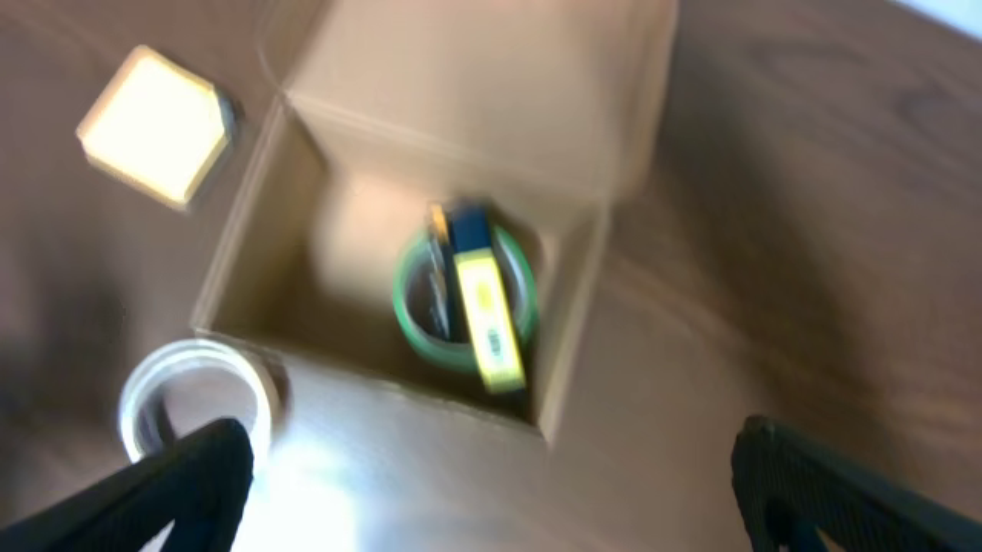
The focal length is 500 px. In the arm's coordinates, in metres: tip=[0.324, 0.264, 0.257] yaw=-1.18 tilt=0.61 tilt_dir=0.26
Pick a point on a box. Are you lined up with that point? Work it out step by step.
Box: pixel (485, 98)
Spot straight below the gripper: (456, 386)
Gap right in the image: about 0.011 m
Gap up in the image: about 0.164 m
Image right, in the arm's axes = (cos(yaw), sin(yaw)) = (cos(-1.18), sin(-1.18)) = (0.381, -0.925)
Image up, in the arm's axes = (-sin(yaw), cos(yaw)) = (0.925, 0.381)
Move = gap right * image right + gap up * image up = 0.011 * (0.381, -0.925) + 0.164 * (0.925, 0.381) = (0.156, 0.052) m
Target = tip + move = (0.324, 0.264) + (0.156, 0.052) = (0.480, 0.316) m
Length of the move = sqrt(0.156^2 + 0.052^2) = 0.164 m
Lined up (within 0.02 m)? 0.164 >= 0.02, so no
